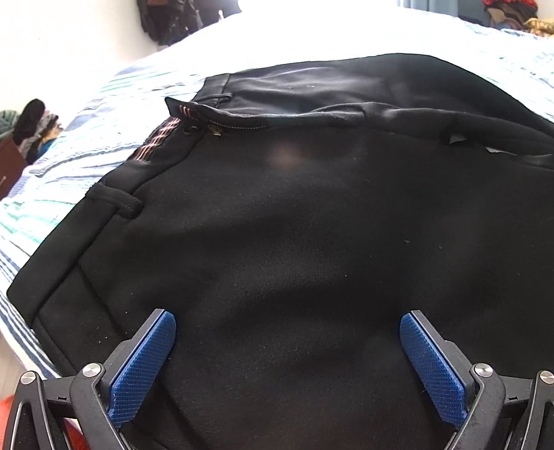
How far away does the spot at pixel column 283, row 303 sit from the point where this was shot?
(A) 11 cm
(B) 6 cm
A
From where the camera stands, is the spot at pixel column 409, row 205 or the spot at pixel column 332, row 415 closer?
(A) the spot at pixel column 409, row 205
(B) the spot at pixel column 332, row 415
B
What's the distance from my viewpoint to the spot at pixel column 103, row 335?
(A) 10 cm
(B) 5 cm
A
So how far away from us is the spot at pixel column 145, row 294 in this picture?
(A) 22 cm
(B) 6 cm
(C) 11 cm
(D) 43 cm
C
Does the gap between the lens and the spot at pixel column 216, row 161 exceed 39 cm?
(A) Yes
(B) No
B
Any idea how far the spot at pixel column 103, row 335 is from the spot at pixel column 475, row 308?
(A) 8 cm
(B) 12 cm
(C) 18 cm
C
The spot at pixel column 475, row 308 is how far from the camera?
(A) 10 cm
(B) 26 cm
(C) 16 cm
A
